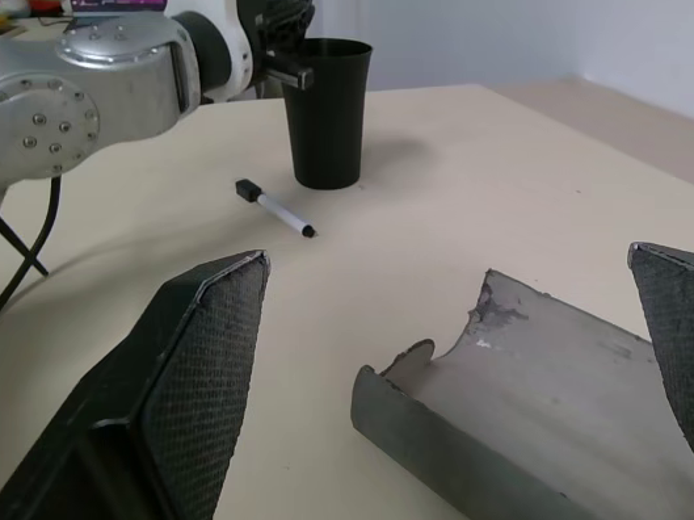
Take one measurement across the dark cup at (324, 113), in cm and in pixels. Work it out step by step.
Physical size ≈ 6.3 cm
Edge pixels: (287, 110), (362, 117)
Size in pixels = √((362 − 287)² + (117 − 110)²) = 75 px
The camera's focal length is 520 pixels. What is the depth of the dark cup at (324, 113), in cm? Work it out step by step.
Depth = focal length × physical size ÷ size in pixels = 520 × 6.3 ÷ 75 = 43.7 cm
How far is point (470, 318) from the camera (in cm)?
28.9
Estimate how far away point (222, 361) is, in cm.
7.7
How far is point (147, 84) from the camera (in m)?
0.269
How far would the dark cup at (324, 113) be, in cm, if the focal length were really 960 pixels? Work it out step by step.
Depth = focal length × physical size ÷ size in pixels = 960 × 6.3 ÷ 75 = 80.6 cm
